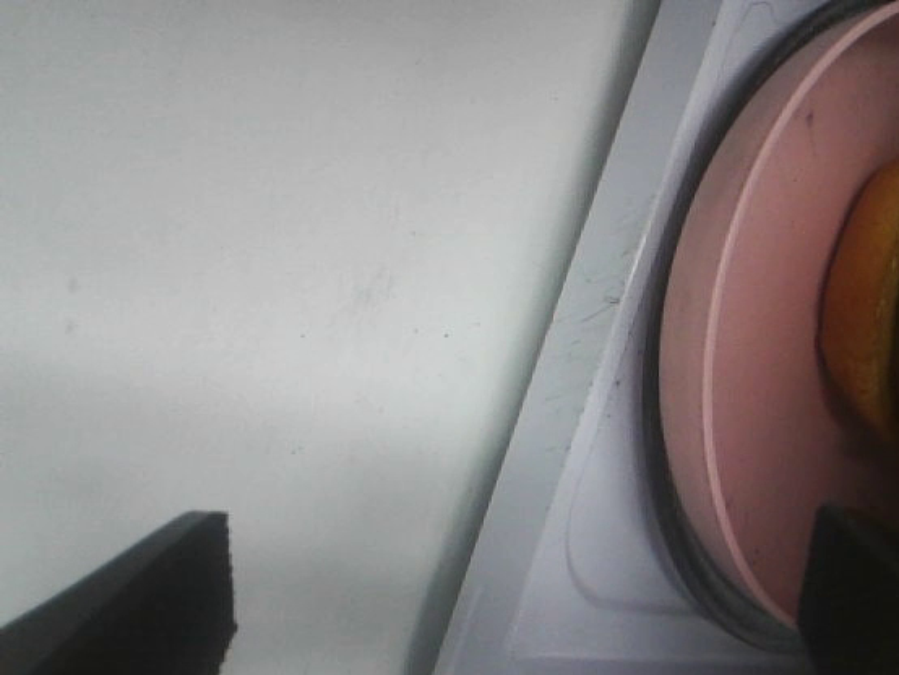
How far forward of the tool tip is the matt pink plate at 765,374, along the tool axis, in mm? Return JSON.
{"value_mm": 141}
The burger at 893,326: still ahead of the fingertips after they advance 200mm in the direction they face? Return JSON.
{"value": false}
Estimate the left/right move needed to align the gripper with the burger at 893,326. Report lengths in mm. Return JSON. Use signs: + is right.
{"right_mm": 114}
